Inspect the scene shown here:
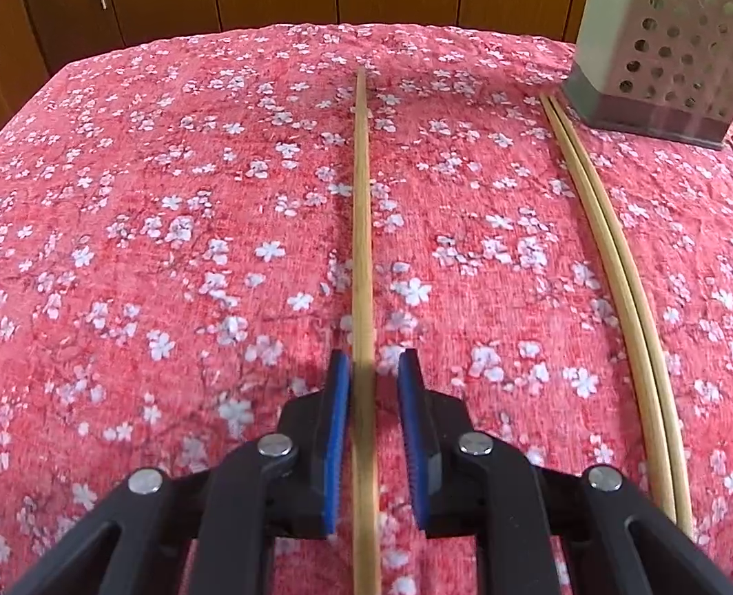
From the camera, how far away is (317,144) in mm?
206

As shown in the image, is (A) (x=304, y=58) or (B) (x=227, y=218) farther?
(A) (x=304, y=58)

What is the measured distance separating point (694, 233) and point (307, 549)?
224mm

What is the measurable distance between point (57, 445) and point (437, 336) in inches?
5.71

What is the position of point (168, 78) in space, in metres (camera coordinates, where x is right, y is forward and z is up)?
(-0.148, 0.258, 0.159)

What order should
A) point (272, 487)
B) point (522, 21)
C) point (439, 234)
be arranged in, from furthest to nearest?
1. point (522, 21)
2. point (439, 234)
3. point (272, 487)

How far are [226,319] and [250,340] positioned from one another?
1.3cm

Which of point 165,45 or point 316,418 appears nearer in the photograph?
point 316,418

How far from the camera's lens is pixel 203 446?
0.122 m

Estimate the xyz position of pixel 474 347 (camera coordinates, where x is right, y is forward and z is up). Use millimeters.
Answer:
(37, 142, -17)

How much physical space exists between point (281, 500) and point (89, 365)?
4.38 inches

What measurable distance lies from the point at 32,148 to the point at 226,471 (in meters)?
0.298

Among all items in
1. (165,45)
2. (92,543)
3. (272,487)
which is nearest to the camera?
(92,543)

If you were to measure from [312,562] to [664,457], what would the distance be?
0.381 feet

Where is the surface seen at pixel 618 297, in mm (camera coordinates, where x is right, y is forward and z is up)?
(100, 147, -2)

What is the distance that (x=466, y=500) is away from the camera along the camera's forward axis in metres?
0.071

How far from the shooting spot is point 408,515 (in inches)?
4.37

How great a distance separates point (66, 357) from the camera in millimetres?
137

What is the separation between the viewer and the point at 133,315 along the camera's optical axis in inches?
5.84

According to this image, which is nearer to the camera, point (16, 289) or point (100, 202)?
point (16, 289)

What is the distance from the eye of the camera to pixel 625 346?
0.455 ft

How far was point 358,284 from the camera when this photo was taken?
153mm

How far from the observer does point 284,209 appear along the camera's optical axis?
17.8 centimetres
